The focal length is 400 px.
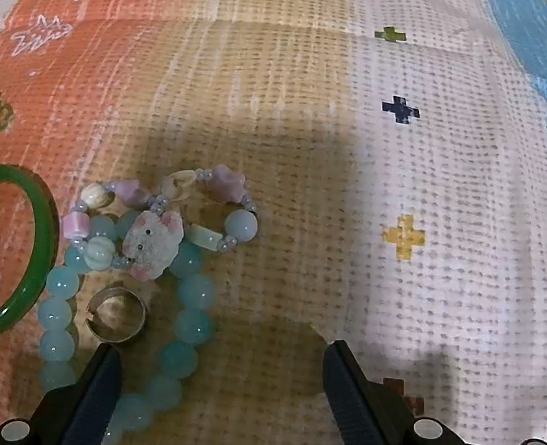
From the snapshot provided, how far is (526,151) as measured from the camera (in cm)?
15.4

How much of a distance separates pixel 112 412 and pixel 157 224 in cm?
5.7

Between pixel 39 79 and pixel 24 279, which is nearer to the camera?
pixel 24 279

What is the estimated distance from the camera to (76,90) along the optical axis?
15.9 cm

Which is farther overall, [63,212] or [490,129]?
[490,129]

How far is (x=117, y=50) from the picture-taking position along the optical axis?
0.173 meters

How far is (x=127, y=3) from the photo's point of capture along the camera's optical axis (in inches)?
7.58

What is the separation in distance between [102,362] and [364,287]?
82mm

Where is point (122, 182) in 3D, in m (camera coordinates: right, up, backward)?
(-0.052, 0.014, -0.132)

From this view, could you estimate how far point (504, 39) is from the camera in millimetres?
195

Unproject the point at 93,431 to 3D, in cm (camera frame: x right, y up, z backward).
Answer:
(-4.3, -5.0, -8.0)

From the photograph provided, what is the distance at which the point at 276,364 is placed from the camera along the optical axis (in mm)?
113

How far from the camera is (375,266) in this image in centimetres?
12.8

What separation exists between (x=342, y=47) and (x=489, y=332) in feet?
0.455

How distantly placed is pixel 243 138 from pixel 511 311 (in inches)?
4.64

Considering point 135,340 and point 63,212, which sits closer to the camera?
point 135,340

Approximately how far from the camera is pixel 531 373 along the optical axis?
0.111 metres

